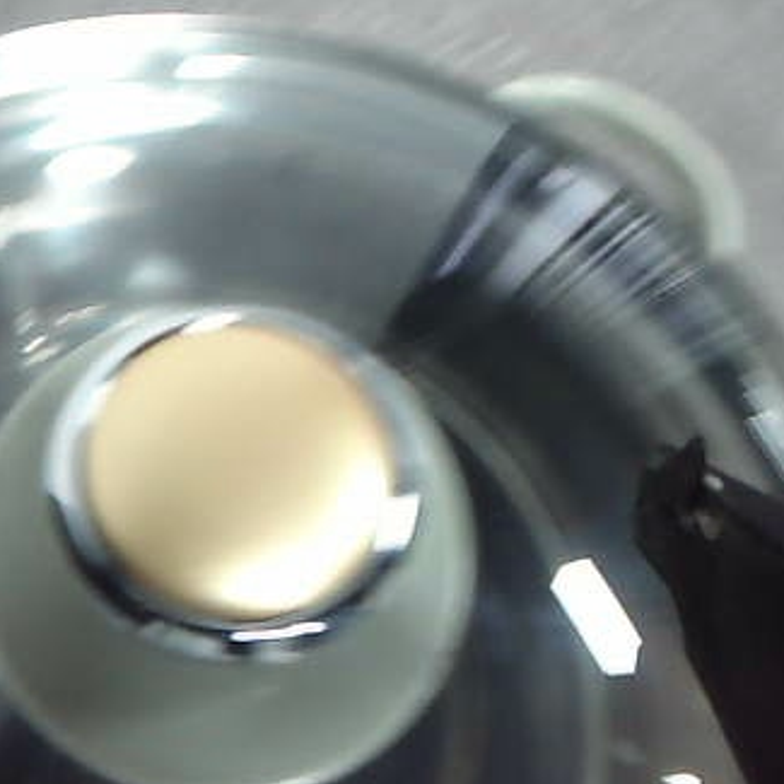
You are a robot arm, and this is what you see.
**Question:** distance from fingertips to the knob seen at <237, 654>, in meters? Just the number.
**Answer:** 0.022

